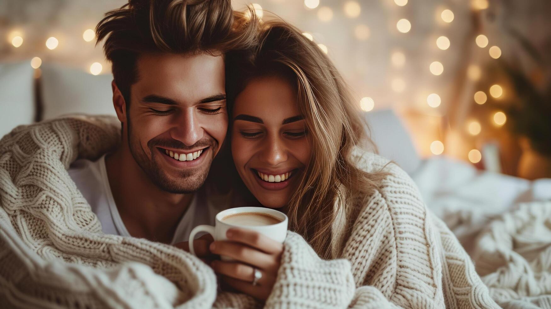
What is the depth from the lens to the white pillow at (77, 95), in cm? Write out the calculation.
Edges: (41, 91), (112, 91)
Actual span parallel to the image plane ≈ 30.1 cm
Apparent span = 112 − 41 = 71 px
Focal length ≈ 380 px
Depth = focal length × actual span ÷ apparent span = 380 × 30.1 ÷ 71 = 161.1 cm
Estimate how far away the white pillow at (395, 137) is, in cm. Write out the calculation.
Edges: (378, 110), (409, 173)
Actual span parallel to the image plane ≈ 37.5 cm
Apparent span = √((409 − 378)² + (173 − 110)²) = 70 px
Depth = focal length × actual span ÷ apparent span = 380 × 37.5 ÷ 70 = 203.6 cm
